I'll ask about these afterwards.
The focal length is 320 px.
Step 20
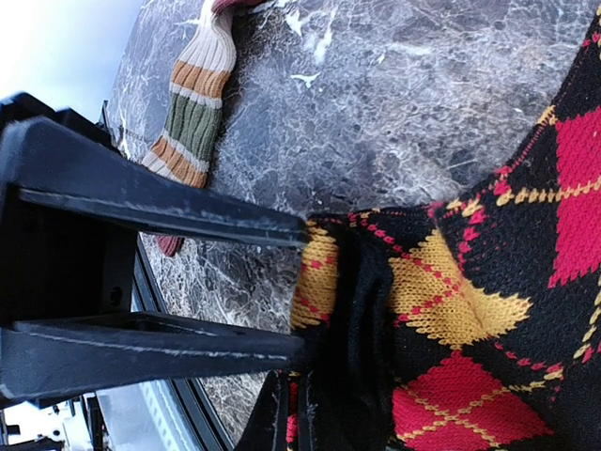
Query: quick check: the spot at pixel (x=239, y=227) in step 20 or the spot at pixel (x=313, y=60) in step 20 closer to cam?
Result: Between the spot at pixel (x=239, y=227) in step 20 and the spot at pixel (x=313, y=60) in step 20, the one more in the foreground is the spot at pixel (x=239, y=227) in step 20.
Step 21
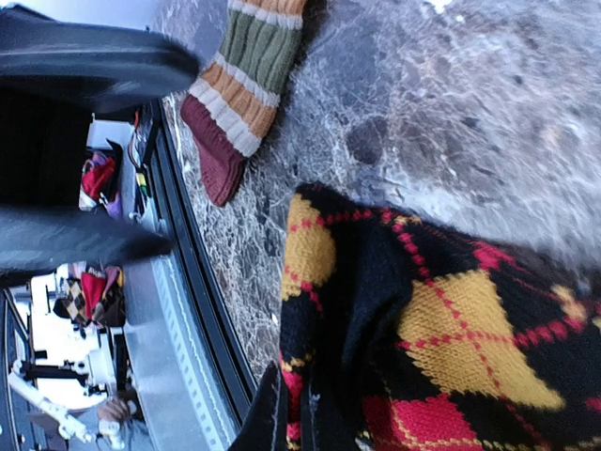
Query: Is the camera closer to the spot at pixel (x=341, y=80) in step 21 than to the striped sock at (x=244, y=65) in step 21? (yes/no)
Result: Yes
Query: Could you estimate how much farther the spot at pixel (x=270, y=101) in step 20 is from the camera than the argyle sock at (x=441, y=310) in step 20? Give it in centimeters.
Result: The depth of the spot at pixel (x=270, y=101) in step 20 exceeds that of the argyle sock at (x=441, y=310) in step 20 by 6.5 cm.
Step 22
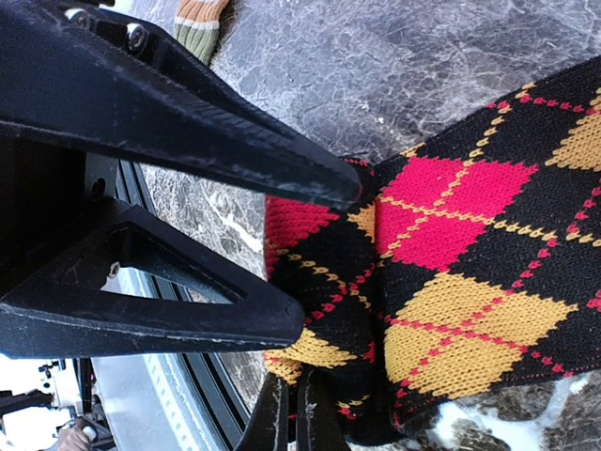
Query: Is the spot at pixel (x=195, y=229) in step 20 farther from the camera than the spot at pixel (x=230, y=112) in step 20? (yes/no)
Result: No
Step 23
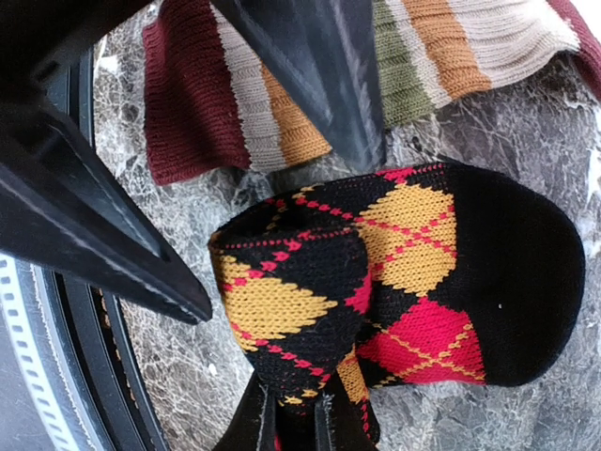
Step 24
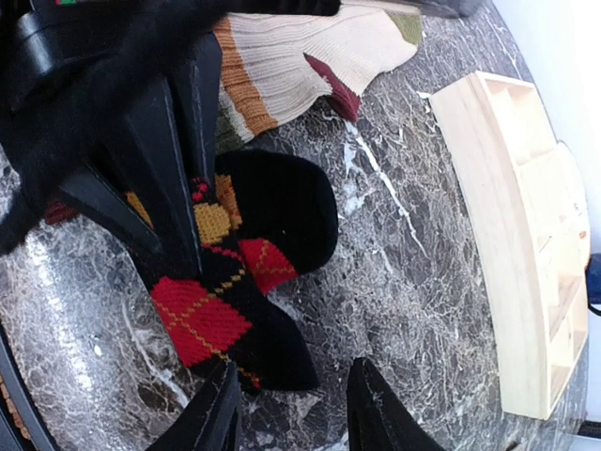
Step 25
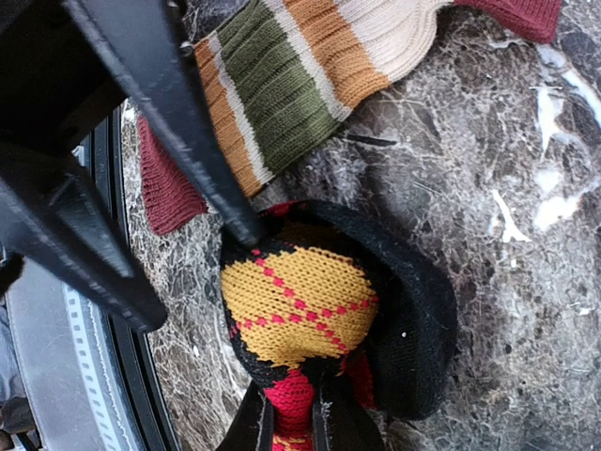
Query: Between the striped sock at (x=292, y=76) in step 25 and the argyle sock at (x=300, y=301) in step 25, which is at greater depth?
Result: Between the argyle sock at (x=300, y=301) in step 25 and the striped sock at (x=292, y=76) in step 25, the one that lies farther from the camera is the striped sock.
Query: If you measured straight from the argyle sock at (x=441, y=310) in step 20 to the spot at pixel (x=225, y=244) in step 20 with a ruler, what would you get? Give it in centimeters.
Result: From the argyle sock at (x=441, y=310) in step 20 to the spot at pixel (x=225, y=244) in step 20 it is 11.4 cm.
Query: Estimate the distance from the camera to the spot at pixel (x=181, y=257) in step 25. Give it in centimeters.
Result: The spot at pixel (x=181, y=257) in step 25 sits 14.7 cm from the camera.
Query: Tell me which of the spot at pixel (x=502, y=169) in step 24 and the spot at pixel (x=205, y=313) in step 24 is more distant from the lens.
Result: Between the spot at pixel (x=502, y=169) in step 24 and the spot at pixel (x=205, y=313) in step 24, the more distant from the lens is the spot at pixel (x=502, y=169) in step 24.
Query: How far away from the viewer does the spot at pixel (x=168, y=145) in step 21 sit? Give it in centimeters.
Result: Along the camera's viewing axis, the spot at pixel (x=168, y=145) in step 21 is 27.7 cm out.
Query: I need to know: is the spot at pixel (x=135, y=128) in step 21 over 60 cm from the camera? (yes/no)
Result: No
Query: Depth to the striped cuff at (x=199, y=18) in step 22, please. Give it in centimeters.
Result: Looking through the camera, the striped cuff at (x=199, y=18) in step 22 is about 19.4 cm away.
